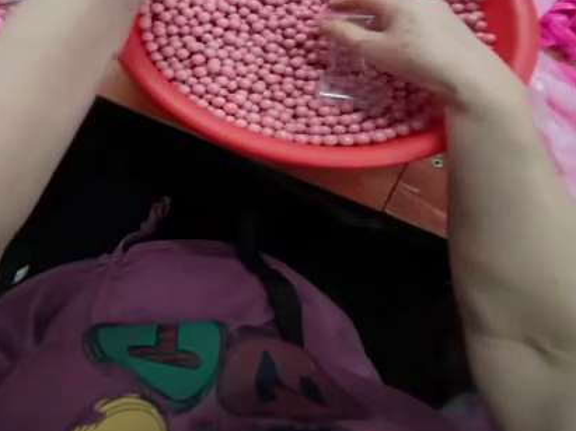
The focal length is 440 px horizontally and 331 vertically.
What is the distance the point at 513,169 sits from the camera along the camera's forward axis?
28.4 centimetres

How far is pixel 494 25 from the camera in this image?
0.349m

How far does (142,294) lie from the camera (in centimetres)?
37.4

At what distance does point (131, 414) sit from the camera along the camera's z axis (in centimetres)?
22.5

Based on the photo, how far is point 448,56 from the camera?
0.270 m

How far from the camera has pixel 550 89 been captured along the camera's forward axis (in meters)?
0.438

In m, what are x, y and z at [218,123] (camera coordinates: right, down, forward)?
(-0.046, -0.081, 0.288)

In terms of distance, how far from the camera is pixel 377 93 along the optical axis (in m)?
0.366

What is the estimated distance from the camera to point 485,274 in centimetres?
32.1

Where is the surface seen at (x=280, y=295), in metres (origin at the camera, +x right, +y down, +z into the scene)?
(-0.010, 0.078, 0.404)

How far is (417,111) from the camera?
1.156ft
